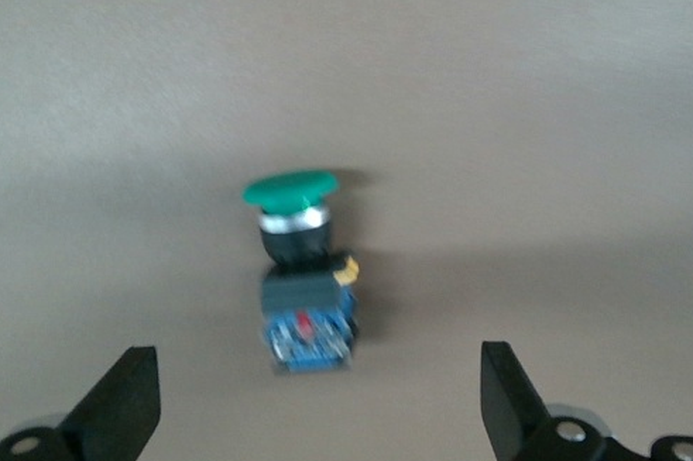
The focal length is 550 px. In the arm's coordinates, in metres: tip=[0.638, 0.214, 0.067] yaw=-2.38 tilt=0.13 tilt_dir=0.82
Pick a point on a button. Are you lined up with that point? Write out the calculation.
Button: pixel (305, 277)
Where the gripper would land: (352, 287)
Offset right in the picture ≈ -0.018 m
Offset up in the picture ≈ 0.006 m
Picture right, in the arm's axes = (cos(yaw), sin(yaw)) = (cos(-2.38), sin(-2.38)) = (-0.724, -0.690)
Picture up, in the arm's axes = (-sin(yaw), cos(yaw)) = (0.690, -0.724)
Move = offset right * picture right + offset up * picture up = -0.018 * (-0.724, -0.690) + 0.006 * (0.690, -0.724) = (0.017, 0.008) m
New position = tip + move = (0.638, 0.214) + (0.017, 0.008) = (0.655, 0.222) m
Distance to move = sqrt(0.017^2 + 0.008^2) = 0.019 m
Lined up (within 0.02 m)? 0.019 < 0.02, so yes
